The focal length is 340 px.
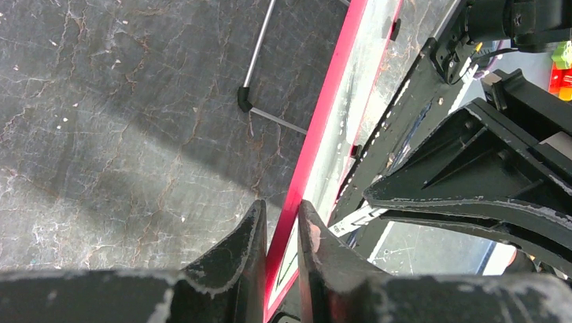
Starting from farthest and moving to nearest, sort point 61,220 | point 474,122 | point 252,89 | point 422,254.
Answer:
point 422,254, point 252,89, point 61,220, point 474,122

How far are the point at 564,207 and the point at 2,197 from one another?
34.4 centimetres

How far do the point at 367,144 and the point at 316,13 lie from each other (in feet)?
0.592

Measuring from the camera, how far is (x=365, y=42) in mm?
176

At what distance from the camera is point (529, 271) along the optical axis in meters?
0.913

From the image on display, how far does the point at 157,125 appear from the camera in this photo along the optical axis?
11.84 inches

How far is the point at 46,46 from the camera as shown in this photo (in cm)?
24.7

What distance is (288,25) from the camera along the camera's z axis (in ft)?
1.167

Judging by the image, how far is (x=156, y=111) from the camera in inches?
11.73

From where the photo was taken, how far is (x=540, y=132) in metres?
0.168

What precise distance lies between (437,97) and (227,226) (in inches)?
14.80

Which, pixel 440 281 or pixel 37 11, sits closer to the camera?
pixel 440 281

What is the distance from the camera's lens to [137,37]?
0.279 metres

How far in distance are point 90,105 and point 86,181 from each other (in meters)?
0.062

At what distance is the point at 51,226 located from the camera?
10.59 inches

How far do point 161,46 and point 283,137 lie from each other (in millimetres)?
153

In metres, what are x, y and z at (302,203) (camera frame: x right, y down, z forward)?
(0.007, 0.017, 0.135)

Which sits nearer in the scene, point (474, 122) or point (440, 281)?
point (440, 281)

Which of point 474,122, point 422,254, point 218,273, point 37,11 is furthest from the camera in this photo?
point 422,254

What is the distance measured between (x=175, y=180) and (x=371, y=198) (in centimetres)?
19.0

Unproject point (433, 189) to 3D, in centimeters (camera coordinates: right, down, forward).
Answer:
(8.3, 1.5, 18.9)

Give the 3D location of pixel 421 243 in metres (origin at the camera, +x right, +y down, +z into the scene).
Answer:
(0.229, 0.139, 0.574)

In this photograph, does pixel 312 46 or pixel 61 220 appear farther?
pixel 312 46
